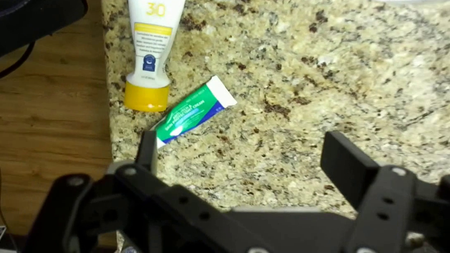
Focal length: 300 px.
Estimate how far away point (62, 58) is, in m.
1.248
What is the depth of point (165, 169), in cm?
39.3
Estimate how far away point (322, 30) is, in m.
0.287
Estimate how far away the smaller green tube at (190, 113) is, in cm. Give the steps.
Actual size: about 3.5 cm
Edges: (182, 100), (198, 126)
Size in the image = sqrt((198 - 182)^2 + (126 - 100)^2) = 31 px
Depth = focal length * actual size / size in the image = 300 * 3.5 / 31 = 33.9 cm
